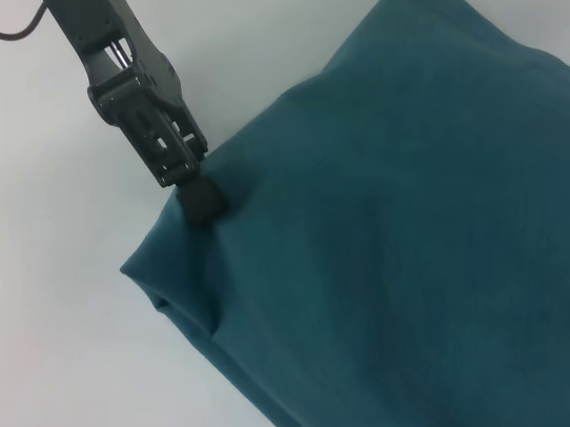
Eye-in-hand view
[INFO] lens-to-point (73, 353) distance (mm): 343
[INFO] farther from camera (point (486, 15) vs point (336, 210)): point (486, 15)
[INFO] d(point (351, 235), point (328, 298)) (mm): 35
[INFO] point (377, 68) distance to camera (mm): 354
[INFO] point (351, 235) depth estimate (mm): 306
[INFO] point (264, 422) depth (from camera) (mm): 309
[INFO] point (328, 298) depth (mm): 290
